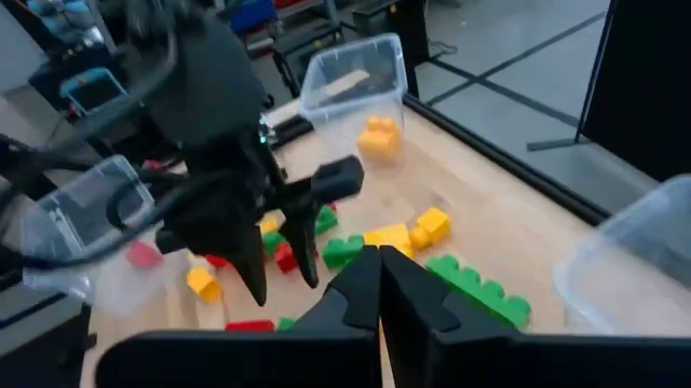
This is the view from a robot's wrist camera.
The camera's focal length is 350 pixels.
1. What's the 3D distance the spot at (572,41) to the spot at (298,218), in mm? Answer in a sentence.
The direct distance between the spot at (572,41) and the spot at (298,218) works out to 2845 mm.
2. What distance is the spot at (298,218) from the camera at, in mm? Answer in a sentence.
The distance from the camera to the spot at (298,218) comes out to 282 mm.
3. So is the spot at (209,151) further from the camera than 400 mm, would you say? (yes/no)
no
